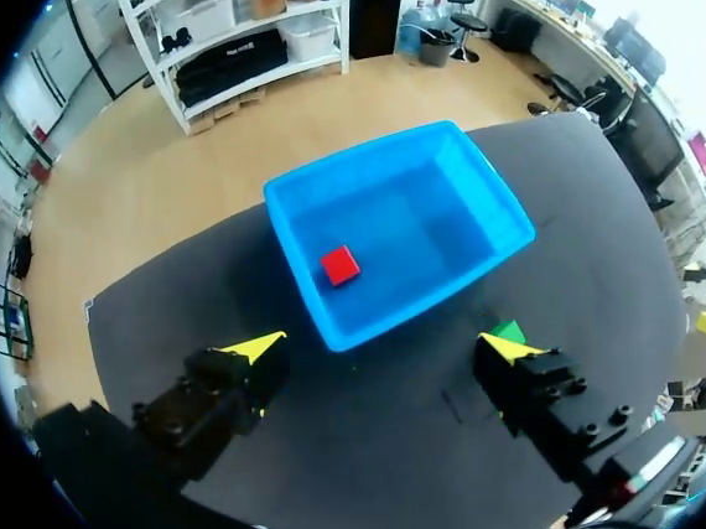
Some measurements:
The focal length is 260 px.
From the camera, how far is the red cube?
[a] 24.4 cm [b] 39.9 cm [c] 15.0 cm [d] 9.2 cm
a
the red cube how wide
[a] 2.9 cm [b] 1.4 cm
a
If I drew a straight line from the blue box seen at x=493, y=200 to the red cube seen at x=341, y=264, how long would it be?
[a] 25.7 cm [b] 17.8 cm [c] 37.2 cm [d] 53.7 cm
b
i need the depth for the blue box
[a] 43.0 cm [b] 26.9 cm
b
